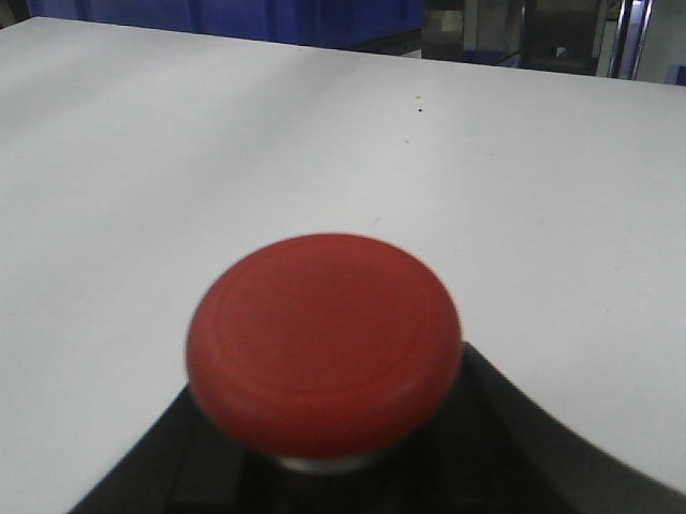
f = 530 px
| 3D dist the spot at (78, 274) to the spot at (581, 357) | 17.3 centimeters |
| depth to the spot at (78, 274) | 19.8 centimeters |
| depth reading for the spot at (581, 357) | 14.7 centimeters |
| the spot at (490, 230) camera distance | 19.5 centimeters |
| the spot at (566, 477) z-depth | 6.8 centimeters |
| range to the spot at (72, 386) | 15.5 centimeters |
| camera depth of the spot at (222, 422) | 6.9 centimeters |
